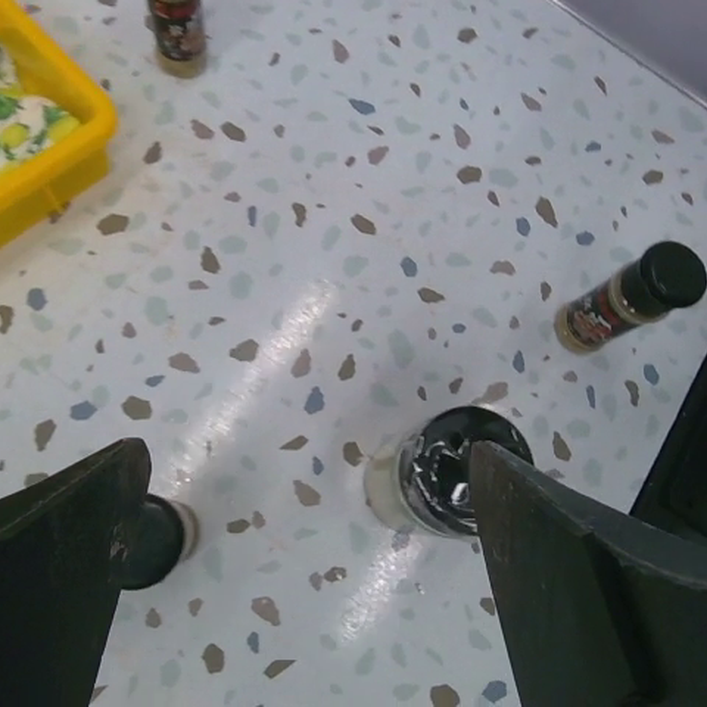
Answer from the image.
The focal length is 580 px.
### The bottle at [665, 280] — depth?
It's 32.1 centimetres away.

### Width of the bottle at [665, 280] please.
I'd put it at 3.5 centimetres.

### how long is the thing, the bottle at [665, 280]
10.6 centimetres or so.

